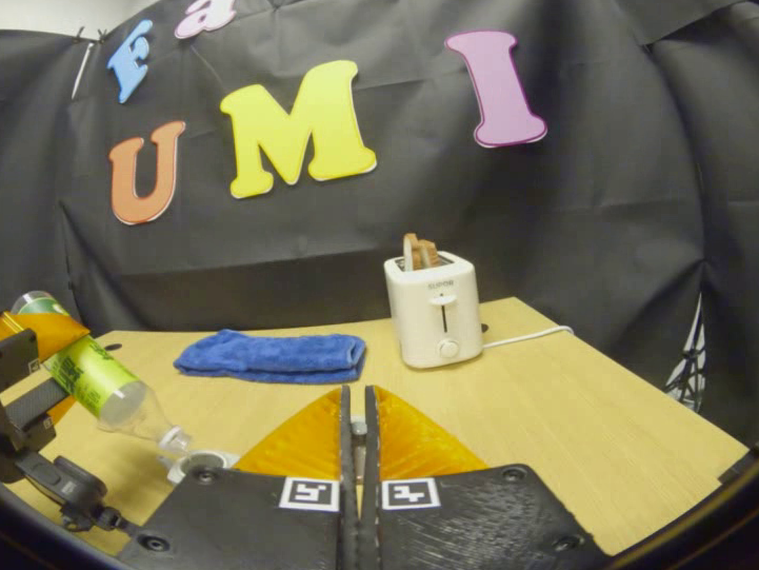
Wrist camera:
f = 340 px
the white toaster est. width (cm) ... 12
